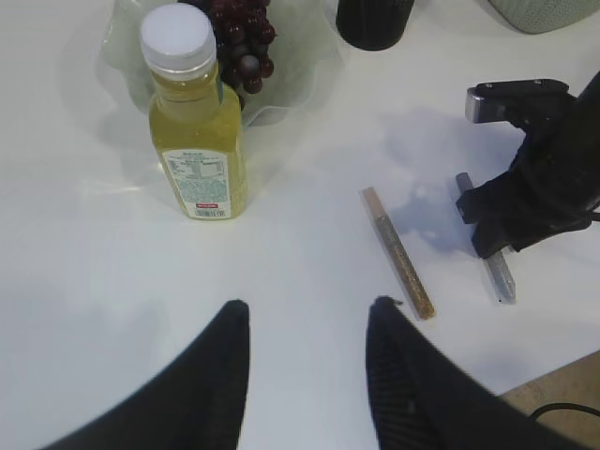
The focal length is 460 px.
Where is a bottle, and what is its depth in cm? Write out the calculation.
Position in the image: (194, 110)
Endpoints: (149, 116), (239, 107)
Size in pixels = sqrt((239 - 149)^2 + (116 - 107)^2) = 90 px
Actual size ≈ 6.0 cm
Distance = focal length * actual size / size in pixels = 460 * 6.0 / 90 = 30.7 cm
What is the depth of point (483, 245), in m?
0.40
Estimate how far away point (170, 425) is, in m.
0.07
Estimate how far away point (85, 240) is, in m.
0.41
